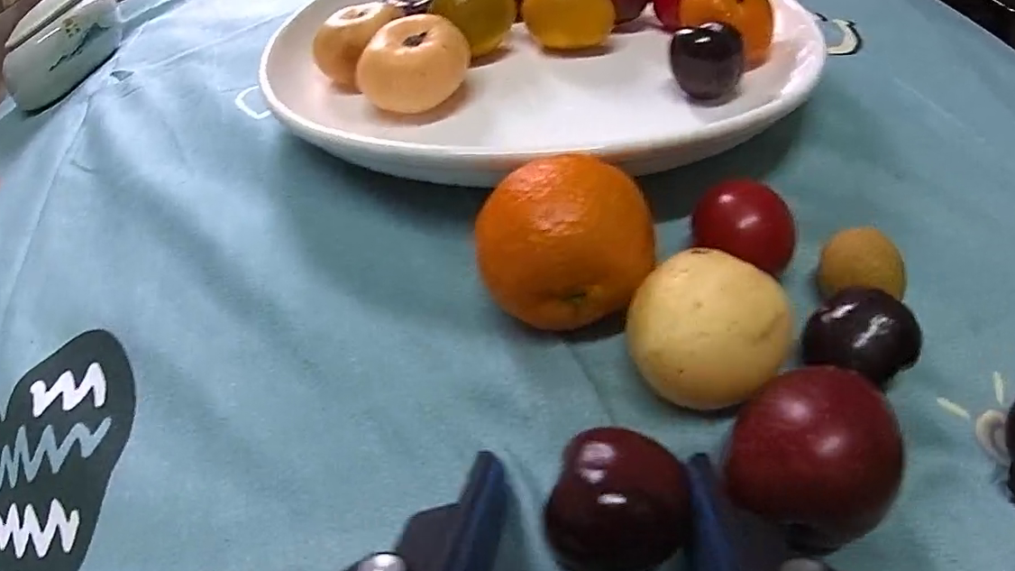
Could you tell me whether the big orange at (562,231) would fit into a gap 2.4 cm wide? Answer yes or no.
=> no
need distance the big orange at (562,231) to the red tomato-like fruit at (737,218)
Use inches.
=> approximately 2.1 in
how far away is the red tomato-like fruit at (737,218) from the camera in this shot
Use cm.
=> approximately 14.7 cm
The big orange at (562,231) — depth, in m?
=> approximately 0.124 m
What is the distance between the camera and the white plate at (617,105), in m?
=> approximately 0.210 m
